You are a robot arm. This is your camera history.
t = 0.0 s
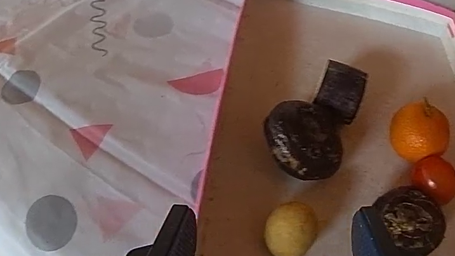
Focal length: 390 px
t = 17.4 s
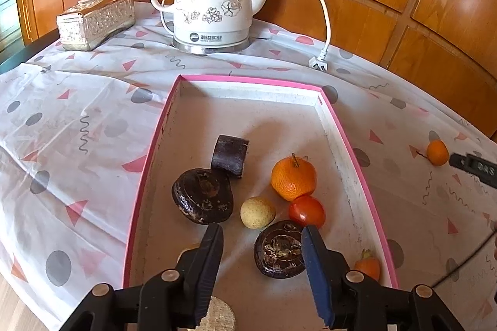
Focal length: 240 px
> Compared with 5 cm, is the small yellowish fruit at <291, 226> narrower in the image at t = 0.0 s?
Yes.
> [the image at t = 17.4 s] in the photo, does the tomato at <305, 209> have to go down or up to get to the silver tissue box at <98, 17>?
Up.
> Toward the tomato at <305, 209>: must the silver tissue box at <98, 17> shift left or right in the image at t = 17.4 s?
Right.
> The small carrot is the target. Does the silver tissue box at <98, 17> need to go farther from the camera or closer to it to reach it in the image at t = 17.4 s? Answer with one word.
Closer.
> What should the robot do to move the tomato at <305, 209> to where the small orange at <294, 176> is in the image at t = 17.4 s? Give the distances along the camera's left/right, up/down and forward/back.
Left: 0.7 cm, then up: 2.5 cm, then forward: 1.2 cm.
